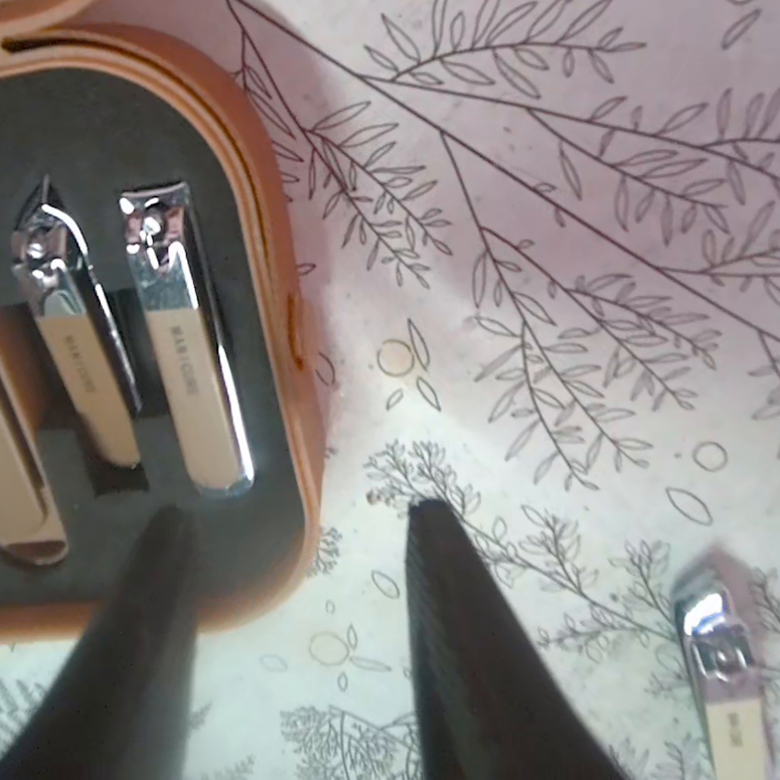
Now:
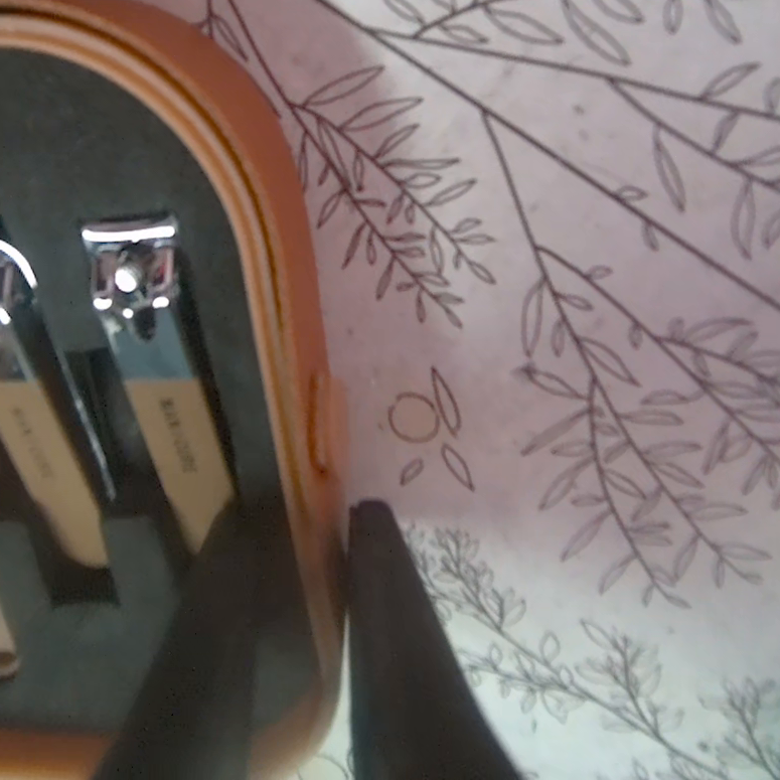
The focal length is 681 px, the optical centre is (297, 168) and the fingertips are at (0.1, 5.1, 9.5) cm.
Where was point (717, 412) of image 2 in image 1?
[610, 341]
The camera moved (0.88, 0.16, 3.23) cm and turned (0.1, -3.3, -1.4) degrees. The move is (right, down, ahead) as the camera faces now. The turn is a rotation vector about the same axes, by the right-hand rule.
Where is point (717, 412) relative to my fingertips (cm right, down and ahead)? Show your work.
Same point in image 1: (610, 341)
Lens distortion: small
Without the rotation = (610, 341) rotated by (-0.1, 3.3, 1.4) degrees = (654, 356)
Disparity in x = 654 - 717 = -63 px
Pixels from centre = 654 - 297 = 357 px
Depth = (focal length * move right - pixels from centre * move ahead) / disparity = (681 * 0.88 - 357 * 3.23) / (-63) = (599.28 - 1153.11) / (-63) = -553.83 / (-63) = 8.8 cm
Right of the camera: about 5.4 cm
Down from the camera: about 2.9 cm
Offset = (right, down, depth) - fingertips = (5.4, 2.9, 8.8) - (0.1, 5.1, 9.5) = (5.3, -2.2, -0.7) cm
Between the fingers? no
